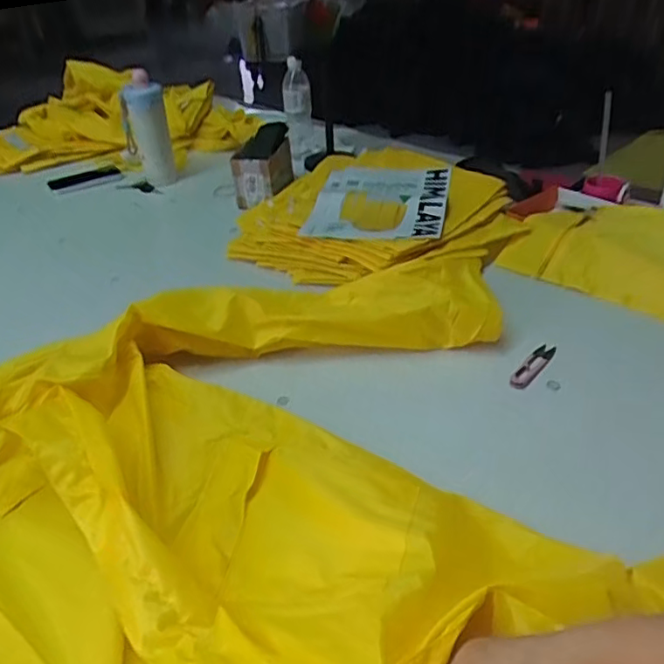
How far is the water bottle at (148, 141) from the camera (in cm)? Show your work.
Edges: (139, 83), (157, 188)
Actual span ≈ 22.9 cm
Span in pixels = √((157 - 139)² + (188 - 83)²) = 107 px
Focal length ≈ 580 px
Depth = focal length · actual span / span in pixels = 580 · 22.9 / 107 = 124.1 cm
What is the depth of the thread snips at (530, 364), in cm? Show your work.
Edges: (553, 345), (515, 388)
Actual span ≈ 7.2 cm
Span in pixels = √((553 - 515)² + (388 - 345)²) = 57 px
Depth = focal length · actual span / span in pixels = 580 · 7.2 / 57 = 73.3 cm
